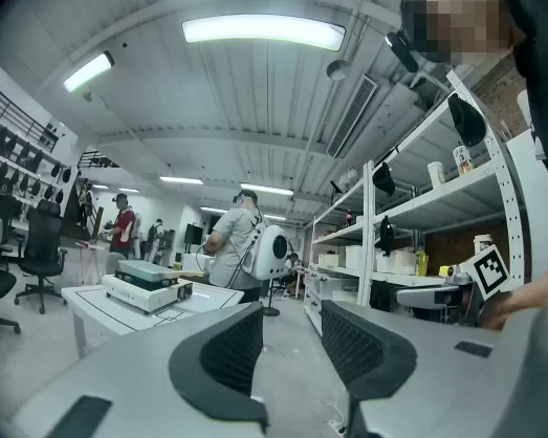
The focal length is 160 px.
### Can you tell me which is farther away, the point at [350, 156] or the point at [160, 236]?
the point at [160, 236]

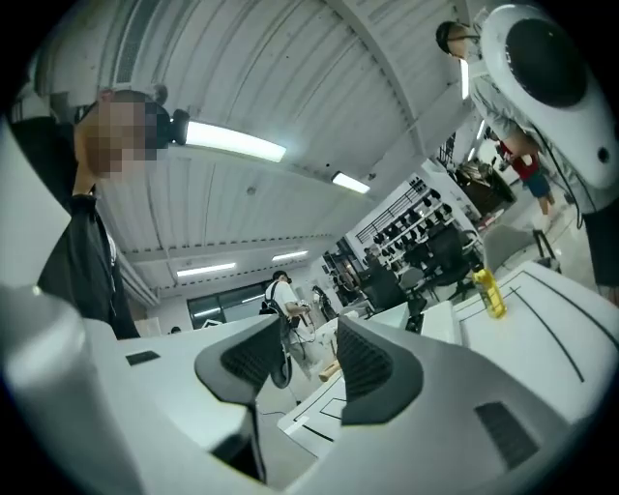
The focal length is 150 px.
### Can you tell me which is farther away, the point at [284, 168] or the point at [185, 245]?
the point at [185, 245]

